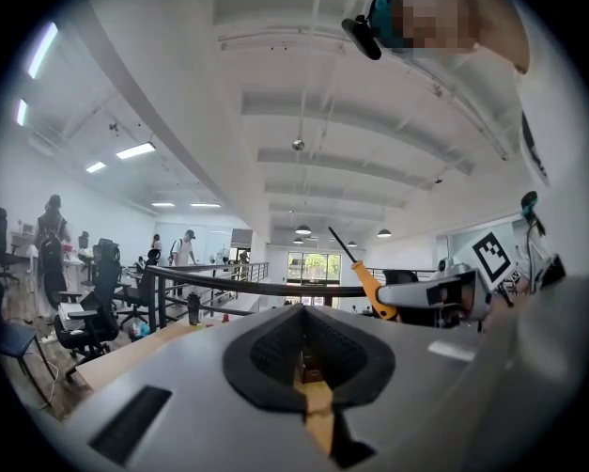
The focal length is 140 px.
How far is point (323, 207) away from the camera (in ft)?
18.344

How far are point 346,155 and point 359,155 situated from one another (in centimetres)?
32.4

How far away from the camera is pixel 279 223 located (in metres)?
6.834

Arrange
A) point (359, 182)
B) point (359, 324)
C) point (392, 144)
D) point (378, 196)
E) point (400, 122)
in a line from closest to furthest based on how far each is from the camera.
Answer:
point (359, 324) → point (400, 122) → point (392, 144) → point (359, 182) → point (378, 196)

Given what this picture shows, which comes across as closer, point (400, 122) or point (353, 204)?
point (400, 122)

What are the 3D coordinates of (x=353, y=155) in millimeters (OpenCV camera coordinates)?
(1436, -1972, 3039)

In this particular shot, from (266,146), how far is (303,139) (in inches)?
36.31

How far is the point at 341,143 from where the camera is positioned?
269.9 centimetres

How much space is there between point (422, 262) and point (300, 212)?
16.511 feet

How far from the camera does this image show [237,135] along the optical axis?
2.116m

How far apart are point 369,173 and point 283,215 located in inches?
155.01

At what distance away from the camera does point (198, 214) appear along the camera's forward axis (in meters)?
4.879

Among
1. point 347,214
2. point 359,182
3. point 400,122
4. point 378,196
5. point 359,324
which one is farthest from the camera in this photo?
point 347,214

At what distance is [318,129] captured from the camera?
91.05 inches

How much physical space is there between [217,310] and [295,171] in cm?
380.6

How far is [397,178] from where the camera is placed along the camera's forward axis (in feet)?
11.019

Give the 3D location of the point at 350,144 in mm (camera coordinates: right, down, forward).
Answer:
(1228, -2024, 2673)

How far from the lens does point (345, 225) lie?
651.5 cm

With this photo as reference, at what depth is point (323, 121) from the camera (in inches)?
81.04

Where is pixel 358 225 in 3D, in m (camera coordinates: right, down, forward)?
(3.063, -0.519, 6.439)

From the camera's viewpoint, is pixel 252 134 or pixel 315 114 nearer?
pixel 315 114

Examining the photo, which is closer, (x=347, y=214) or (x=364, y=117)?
(x=364, y=117)

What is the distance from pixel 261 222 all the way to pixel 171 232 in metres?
3.487
